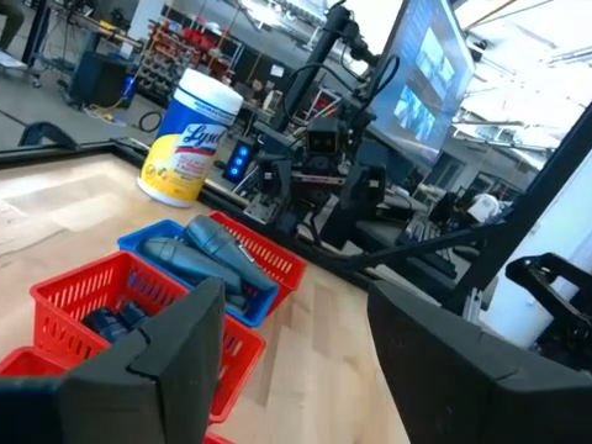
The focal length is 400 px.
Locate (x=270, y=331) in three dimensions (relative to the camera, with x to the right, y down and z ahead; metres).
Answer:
(-0.030, 0.126, 0.460)

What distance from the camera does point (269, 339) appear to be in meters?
0.444

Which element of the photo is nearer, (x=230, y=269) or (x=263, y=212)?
(x=230, y=269)

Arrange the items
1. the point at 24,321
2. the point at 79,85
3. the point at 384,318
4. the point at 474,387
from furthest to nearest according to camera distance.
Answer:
the point at 79,85 > the point at 24,321 > the point at 384,318 > the point at 474,387

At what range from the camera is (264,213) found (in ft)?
2.593

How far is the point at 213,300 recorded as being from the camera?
0.294 ft

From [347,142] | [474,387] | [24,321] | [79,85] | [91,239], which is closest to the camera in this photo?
[474,387]

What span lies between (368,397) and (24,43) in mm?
4773

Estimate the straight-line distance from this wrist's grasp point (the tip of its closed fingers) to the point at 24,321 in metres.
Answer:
0.316

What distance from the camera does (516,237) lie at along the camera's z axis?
761 mm

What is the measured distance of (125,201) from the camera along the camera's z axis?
612 millimetres

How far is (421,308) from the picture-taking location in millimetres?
88

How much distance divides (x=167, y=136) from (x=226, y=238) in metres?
0.348

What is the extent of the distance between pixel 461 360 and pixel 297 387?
361 millimetres

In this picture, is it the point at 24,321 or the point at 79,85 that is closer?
the point at 24,321

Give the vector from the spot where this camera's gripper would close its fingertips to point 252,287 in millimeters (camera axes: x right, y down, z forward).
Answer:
(-49, 51, 320)

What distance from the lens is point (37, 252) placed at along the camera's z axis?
391mm

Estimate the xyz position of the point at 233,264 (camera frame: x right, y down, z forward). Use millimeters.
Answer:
(-67, 45, 421)

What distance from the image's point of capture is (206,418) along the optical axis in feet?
0.283

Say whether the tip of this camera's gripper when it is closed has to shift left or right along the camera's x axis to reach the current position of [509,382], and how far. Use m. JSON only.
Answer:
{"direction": "right", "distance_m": 0.030}

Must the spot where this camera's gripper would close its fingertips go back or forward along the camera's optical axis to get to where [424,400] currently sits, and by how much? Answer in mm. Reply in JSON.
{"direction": "back", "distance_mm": 30}

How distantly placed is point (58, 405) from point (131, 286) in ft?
1.165

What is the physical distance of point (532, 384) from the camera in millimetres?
59

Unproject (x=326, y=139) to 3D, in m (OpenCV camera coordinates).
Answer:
(0.045, -0.126, 0.623)

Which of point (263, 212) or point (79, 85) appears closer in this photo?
point (263, 212)

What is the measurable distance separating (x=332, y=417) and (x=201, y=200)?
0.539 metres

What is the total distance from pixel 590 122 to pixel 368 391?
1.900 feet
